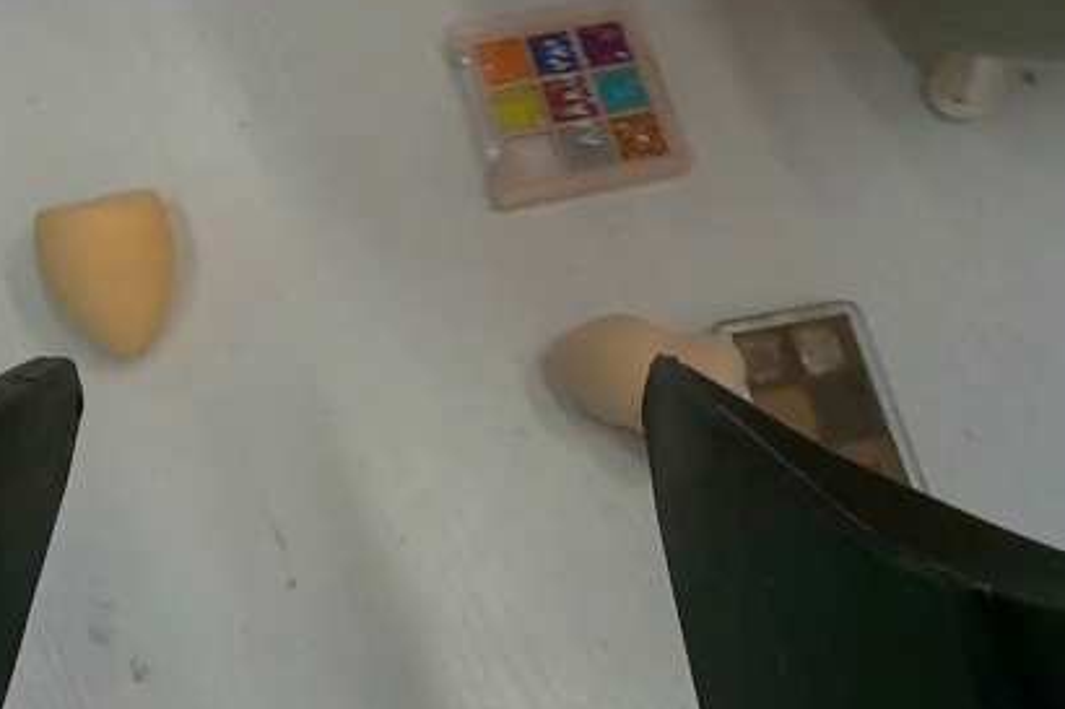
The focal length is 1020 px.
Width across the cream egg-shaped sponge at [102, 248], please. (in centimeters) 3.6 cm, roughly.
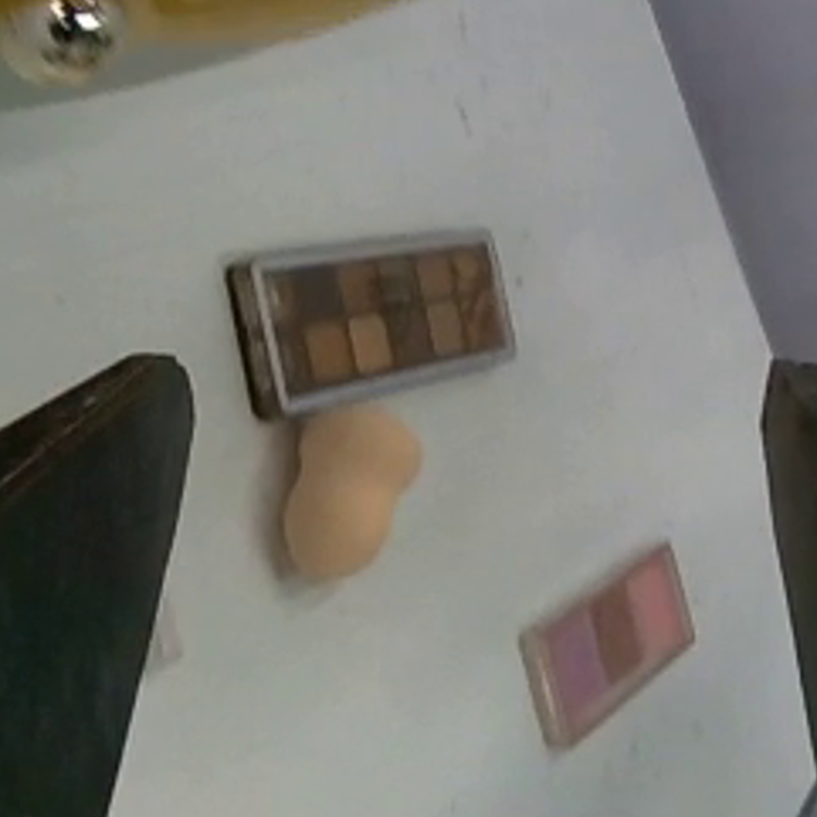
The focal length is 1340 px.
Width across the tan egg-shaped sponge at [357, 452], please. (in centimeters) 3.0 cm, roughly.
